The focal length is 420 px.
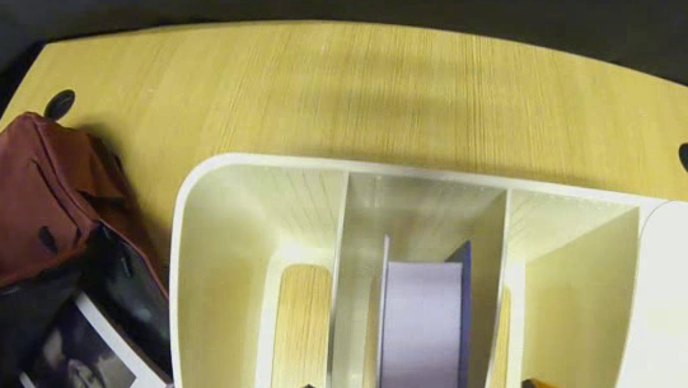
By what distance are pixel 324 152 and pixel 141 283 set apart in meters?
0.228

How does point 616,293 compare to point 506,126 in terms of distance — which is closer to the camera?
point 616,293

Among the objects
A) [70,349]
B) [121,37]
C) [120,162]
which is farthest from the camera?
[121,37]

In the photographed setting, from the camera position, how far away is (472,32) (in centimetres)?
45.4

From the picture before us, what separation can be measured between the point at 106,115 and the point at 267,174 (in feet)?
1.215

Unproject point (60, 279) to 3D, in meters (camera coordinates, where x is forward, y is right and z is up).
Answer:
(0.263, -0.231, -0.068)

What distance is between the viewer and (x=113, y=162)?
39.3 cm

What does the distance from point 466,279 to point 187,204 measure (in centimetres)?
15.0

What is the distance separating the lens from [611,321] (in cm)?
19.7

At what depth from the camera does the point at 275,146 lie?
0.420 meters

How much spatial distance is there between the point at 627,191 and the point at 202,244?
443 mm

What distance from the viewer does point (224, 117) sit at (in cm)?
43.5

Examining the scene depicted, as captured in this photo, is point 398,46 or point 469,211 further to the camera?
point 398,46

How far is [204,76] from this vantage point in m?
0.461

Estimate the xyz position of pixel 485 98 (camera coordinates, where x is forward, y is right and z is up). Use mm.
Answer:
(438, 158, 127)

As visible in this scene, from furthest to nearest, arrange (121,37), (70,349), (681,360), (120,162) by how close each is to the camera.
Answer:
(121,37)
(120,162)
(70,349)
(681,360)

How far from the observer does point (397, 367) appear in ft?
0.400

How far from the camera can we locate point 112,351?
0.278m

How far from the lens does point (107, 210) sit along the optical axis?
1.045 feet

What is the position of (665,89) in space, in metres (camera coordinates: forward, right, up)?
(0.445, 0.459, 0.190)

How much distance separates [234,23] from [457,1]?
0.937 ft

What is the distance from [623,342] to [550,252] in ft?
0.428

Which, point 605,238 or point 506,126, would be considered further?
point 506,126
